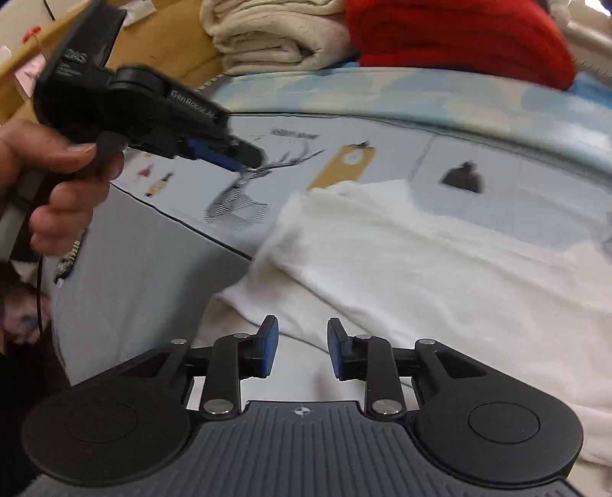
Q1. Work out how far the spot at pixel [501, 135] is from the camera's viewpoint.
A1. approximately 346 millimeters

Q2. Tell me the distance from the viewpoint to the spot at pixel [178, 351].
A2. approximately 81 millimeters

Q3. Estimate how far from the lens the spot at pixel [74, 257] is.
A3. approximately 556 millimeters

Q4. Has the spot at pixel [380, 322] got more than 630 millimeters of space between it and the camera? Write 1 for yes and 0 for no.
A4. 0

